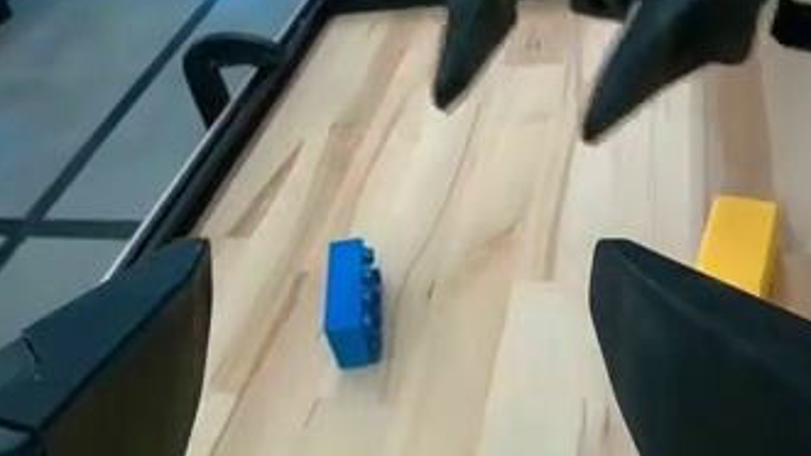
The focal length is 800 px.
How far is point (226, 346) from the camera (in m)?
0.457
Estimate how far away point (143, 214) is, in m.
2.234
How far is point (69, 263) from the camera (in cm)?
214.3
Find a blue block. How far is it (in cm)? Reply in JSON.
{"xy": [354, 283], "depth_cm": 42.3}
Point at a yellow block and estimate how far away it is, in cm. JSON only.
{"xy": [738, 251], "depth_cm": 37.0}
